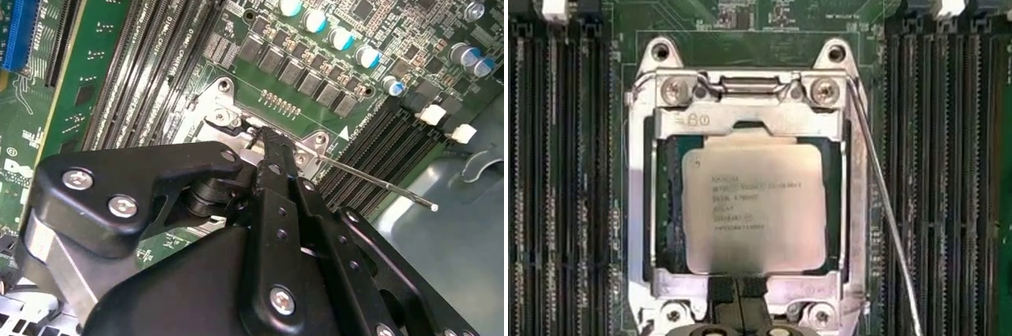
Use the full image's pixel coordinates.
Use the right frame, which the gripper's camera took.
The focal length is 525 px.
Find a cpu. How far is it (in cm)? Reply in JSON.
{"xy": [753, 203], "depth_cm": 15.9}
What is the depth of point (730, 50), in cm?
16.6
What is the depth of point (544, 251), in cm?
16.5
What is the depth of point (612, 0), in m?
0.167
